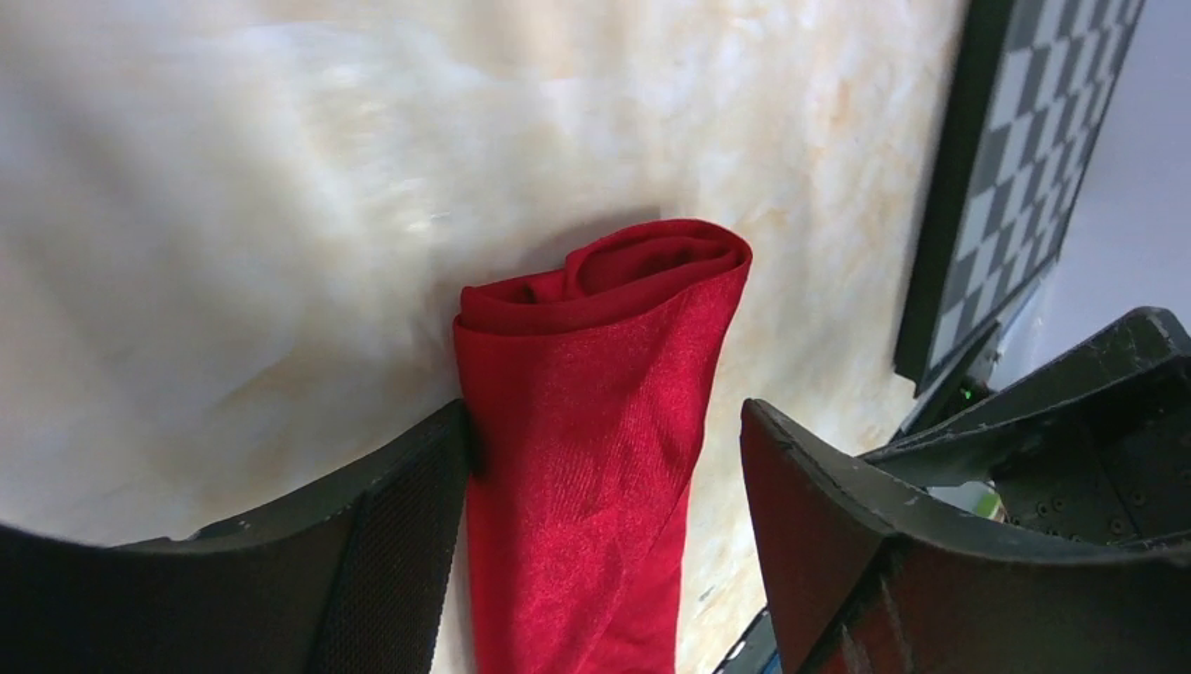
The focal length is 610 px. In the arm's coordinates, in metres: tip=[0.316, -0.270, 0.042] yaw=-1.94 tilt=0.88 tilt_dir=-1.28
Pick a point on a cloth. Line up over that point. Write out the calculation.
Cloth: at (589, 340)
Where the gripper would land: (605, 415)
Error right in the picture ≈ -0.008 m
Error up in the picture ≈ 0.023 m
Picture right, in the arm's axes = (cos(yaw), sin(yaw)) = (cos(-1.94), sin(-1.94)) = (-0.361, -0.933)
Picture up, in the arm's axes = (-sin(yaw), cos(yaw)) = (0.933, -0.361)
Move = error right × picture right + error up × picture up = -0.008 × (-0.361, -0.933) + 0.023 × (0.933, -0.361) = (0.024, -0.001) m
Goal = tip + move = (0.316, -0.270) + (0.024, -0.001) = (0.340, -0.271) m
Distance to move = √(0.024² + (-0.001)²) = 0.024 m
Lined up to begin with (within 0.02 m)? 0.024 ≥ 0.02, so no
